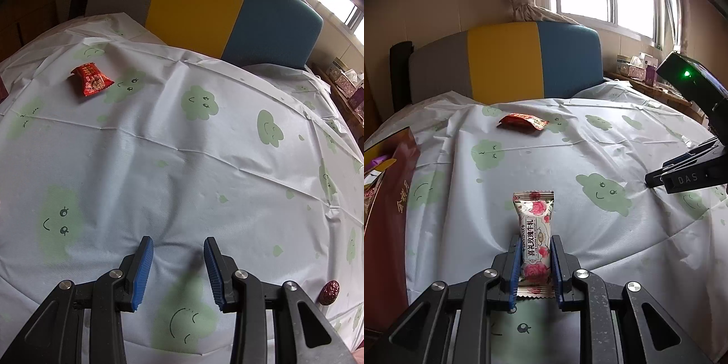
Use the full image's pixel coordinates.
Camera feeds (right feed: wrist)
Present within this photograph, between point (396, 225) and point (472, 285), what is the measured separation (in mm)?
109

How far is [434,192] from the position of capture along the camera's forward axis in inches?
6.45

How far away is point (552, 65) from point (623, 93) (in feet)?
1.28

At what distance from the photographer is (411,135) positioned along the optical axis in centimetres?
19.3

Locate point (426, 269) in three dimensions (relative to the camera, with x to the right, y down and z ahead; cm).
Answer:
(-9.7, 6.9, 10.1)

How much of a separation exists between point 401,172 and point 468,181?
80 millimetres

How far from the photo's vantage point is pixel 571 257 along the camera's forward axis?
0.09 metres

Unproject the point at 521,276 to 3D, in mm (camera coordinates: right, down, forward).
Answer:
(-15, 58, 94)

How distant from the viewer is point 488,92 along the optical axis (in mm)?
773

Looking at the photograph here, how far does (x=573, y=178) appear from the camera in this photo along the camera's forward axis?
18.2 cm

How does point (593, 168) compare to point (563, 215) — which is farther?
point (593, 168)

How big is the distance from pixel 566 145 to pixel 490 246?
16.6cm

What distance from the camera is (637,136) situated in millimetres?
280

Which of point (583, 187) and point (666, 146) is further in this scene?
point (666, 146)

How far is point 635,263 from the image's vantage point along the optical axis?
0.11 m

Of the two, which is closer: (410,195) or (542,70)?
(410,195)

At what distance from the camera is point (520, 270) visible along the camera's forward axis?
9.5cm
